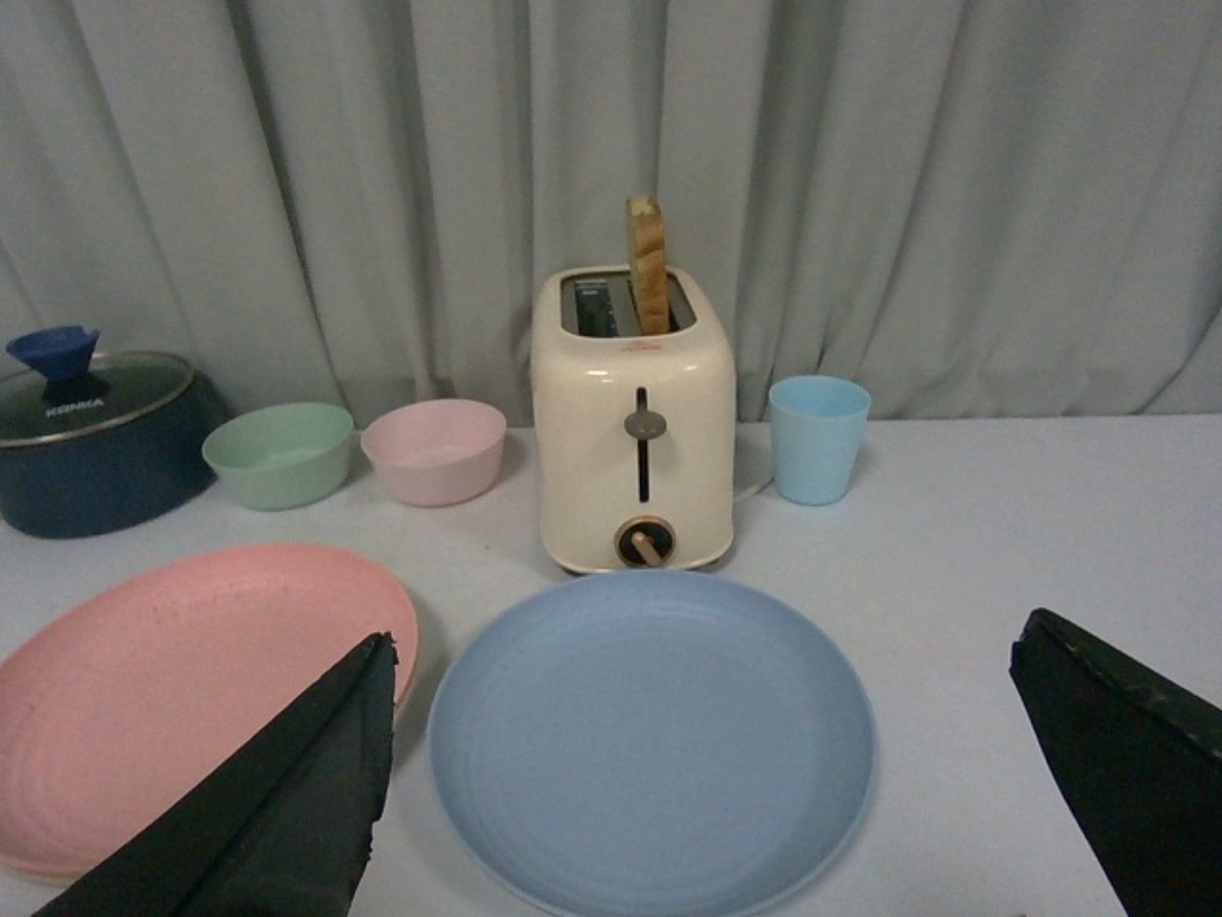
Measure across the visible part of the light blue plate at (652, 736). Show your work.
Real span ≈ 21.6 cm
Edge pixels: (430, 744), (871, 744)
Apparent span = 871 - 430 = 441 px
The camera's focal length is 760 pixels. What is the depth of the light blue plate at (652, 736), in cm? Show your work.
Depth = focal length × real span / apparent span = 760 × 21.6 / 441 = 37.2 cm
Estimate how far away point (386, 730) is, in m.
0.090
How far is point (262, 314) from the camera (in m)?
0.622
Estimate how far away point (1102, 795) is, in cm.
8.3
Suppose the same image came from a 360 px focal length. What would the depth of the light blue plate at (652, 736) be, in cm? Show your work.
Depth = focal length × real span / apparent span = 360 × 21.6 / 441 = 17.6 cm
